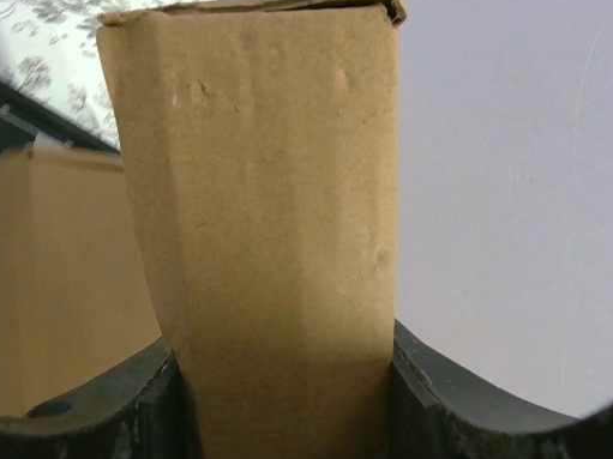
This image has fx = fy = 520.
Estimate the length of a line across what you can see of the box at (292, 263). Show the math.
True size ≈ 4.3 cm
Edge pixels: (147, 278), (395, 254)
Apparent size = √((395 − 147)² + (278 − 254)²) = 249 px
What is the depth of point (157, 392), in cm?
8.3
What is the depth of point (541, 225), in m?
0.384
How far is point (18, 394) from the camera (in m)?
0.195
